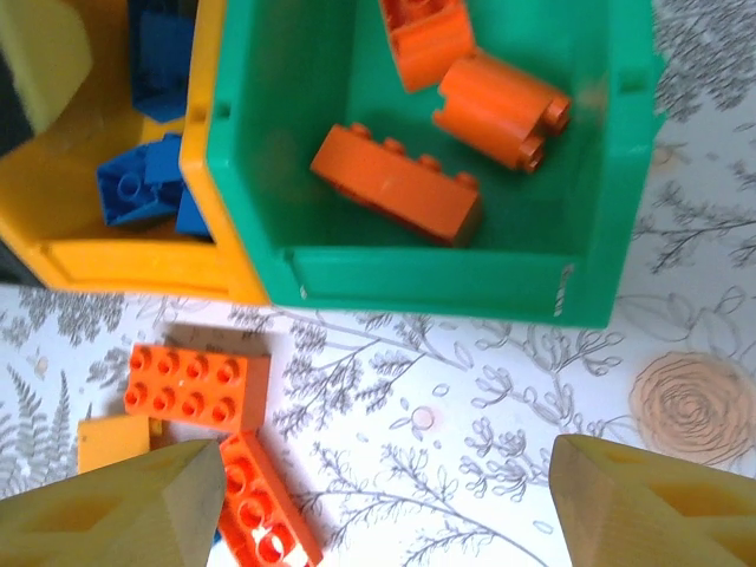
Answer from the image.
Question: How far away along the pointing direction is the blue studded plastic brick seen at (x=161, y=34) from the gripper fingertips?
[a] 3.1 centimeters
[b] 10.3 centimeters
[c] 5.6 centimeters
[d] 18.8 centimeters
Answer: d

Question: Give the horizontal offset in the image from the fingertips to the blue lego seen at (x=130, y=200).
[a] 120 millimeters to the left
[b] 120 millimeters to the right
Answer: a

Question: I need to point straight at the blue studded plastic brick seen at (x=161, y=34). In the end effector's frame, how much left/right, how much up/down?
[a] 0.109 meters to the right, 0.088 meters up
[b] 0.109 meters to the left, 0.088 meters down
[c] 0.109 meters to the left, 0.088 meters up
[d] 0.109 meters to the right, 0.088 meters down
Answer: c

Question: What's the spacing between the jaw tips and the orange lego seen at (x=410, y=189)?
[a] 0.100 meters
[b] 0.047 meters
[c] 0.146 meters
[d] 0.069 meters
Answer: a

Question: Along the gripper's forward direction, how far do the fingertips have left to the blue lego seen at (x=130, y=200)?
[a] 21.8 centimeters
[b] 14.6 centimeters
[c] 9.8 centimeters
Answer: b

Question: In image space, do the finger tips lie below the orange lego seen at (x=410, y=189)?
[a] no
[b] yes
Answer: b

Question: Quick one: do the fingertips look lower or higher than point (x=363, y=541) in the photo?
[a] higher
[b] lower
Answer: a

